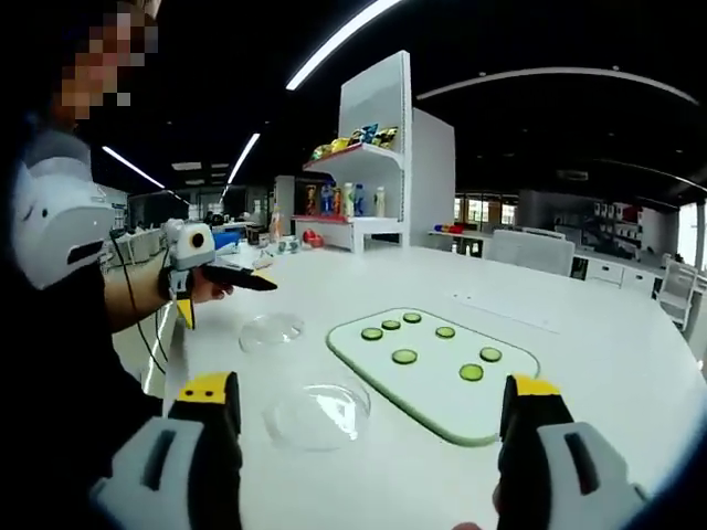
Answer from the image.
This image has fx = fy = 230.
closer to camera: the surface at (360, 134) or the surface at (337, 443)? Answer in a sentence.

Looking at the surface at (360, 134) and the surface at (337, 443), the camera sits closer to the surface at (337, 443).

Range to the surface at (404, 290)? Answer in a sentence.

Looking through the camera, the surface at (404, 290) is about 22.3 inches away.

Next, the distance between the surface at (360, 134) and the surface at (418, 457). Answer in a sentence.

From the surface at (360, 134) to the surface at (418, 457) it is 50.3 inches.

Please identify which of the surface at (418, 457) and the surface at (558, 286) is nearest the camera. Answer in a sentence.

Between the surface at (418, 457) and the surface at (558, 286), the lens is nearest to the surface at (418, 457).

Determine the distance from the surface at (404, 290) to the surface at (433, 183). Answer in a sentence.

The distance from the surface at (404, 290) to the surface at (433, 183) is 114.2 inches.

